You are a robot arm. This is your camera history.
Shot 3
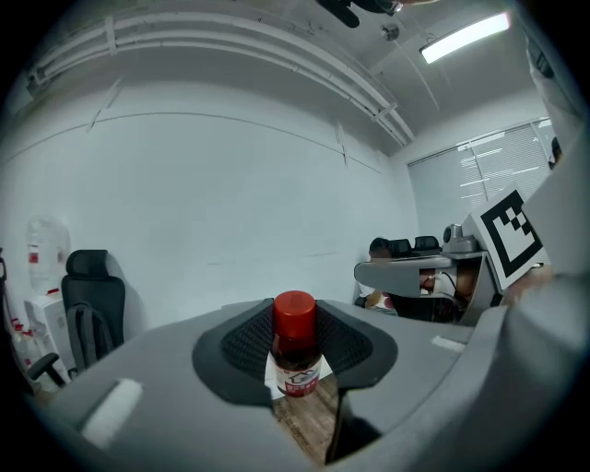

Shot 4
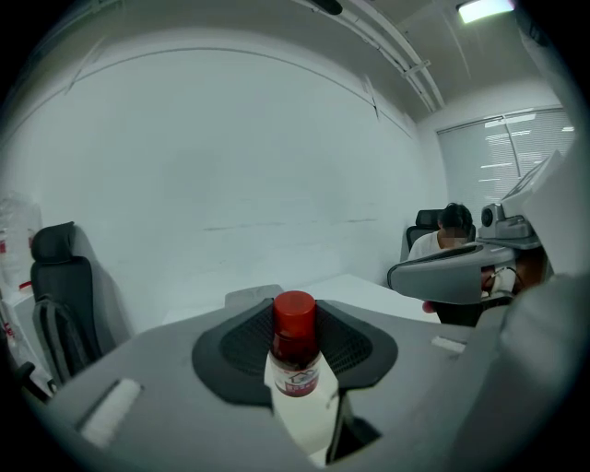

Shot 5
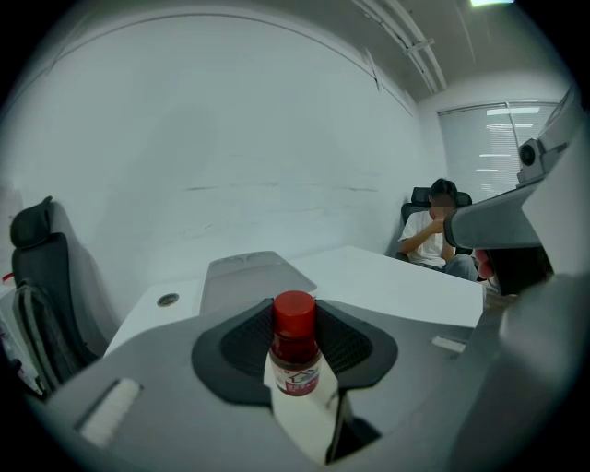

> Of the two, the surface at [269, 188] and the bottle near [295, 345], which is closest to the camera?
bottle near [295, 345]
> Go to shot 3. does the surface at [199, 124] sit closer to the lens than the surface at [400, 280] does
no
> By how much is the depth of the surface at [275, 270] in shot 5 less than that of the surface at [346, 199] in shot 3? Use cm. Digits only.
102.8
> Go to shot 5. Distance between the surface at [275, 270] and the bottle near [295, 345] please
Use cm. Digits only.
23.3
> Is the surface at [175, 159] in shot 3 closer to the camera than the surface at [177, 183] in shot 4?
no
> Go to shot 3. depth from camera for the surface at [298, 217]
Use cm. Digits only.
105.0
